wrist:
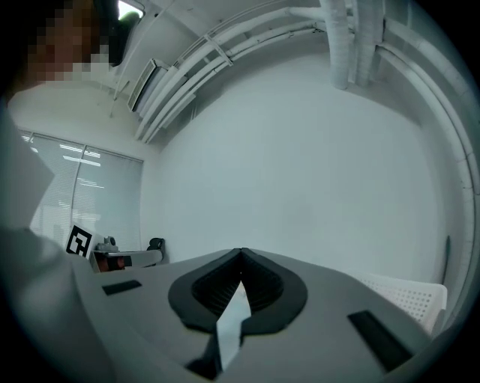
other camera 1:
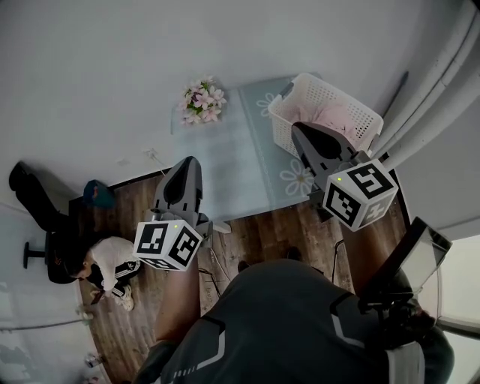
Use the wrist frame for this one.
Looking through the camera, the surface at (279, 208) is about 65.2 centimeters away.
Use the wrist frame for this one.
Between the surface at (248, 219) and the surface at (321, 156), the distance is 59.9 centimeters.
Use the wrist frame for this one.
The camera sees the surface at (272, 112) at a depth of 74.0 centimeters.
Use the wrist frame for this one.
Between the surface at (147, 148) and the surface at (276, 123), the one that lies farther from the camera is the surface at (147, 148).
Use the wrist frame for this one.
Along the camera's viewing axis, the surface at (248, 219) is 74.8 centimeters out.
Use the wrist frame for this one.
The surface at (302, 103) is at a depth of 62.3 centimeters.
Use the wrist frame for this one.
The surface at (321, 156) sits 55.3 centimeters from the camera.
